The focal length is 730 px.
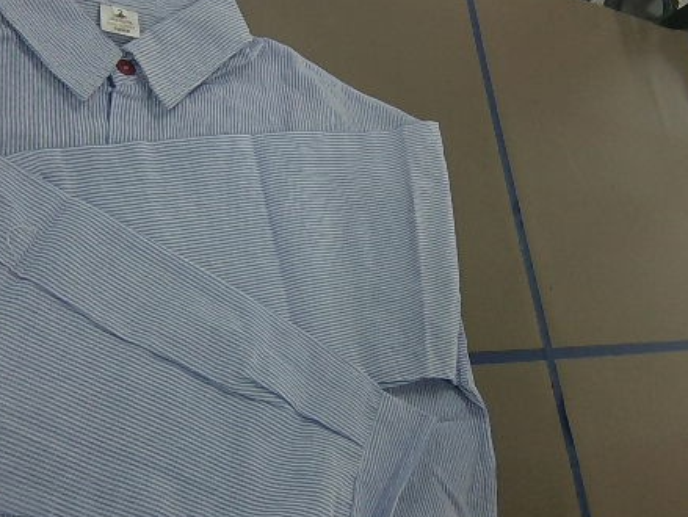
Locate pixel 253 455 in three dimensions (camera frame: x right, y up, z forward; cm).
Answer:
(-5.5, -11.8, 44.0)

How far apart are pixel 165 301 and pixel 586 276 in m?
0.418

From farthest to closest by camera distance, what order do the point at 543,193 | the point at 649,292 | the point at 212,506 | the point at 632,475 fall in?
the point at 649,292
the point at 543,193
the point at 632,475
the point at 212,506

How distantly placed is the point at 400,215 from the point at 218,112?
6.43 inches

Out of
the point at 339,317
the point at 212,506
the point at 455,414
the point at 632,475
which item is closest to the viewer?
the point at 212,506

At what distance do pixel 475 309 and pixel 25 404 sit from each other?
0.352m

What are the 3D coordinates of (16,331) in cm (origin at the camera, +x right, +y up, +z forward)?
(-17.6, -3.9, 38.4)

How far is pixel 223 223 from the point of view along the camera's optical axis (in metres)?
0.483

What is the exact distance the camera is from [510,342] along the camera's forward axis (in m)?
0.607

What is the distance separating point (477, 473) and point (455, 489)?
25mm

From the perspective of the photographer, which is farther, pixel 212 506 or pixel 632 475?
pixel 632 475

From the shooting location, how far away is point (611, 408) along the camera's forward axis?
0.652 m

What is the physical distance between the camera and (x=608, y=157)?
30.50 inches

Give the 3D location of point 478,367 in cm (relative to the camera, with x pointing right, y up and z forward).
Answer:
(10.5, -8.5, 57.8)

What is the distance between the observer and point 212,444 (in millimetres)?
428

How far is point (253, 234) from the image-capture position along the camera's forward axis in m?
0.494

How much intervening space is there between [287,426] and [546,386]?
255 mm

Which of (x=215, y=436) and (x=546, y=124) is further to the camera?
(x=546, y=124)

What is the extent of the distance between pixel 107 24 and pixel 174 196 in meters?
0.128

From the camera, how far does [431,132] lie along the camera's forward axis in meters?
0.621

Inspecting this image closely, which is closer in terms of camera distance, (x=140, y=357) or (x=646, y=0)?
(x=140, y=357)

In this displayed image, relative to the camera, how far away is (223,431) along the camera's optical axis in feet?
1.425

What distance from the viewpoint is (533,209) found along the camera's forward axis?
677 millimetres
